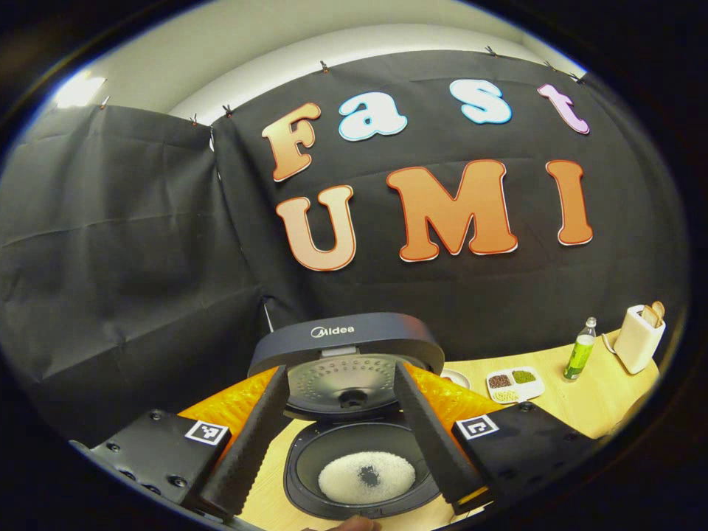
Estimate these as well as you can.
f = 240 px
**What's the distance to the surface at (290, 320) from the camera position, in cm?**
103.8 centimeters

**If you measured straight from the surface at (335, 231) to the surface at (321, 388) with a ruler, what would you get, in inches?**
24.1 inches

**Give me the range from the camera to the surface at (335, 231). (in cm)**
79.1 centimeters

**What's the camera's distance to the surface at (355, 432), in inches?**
11.2 inches

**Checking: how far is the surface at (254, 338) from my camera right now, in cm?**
91.2 centimeters

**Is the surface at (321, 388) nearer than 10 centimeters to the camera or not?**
no

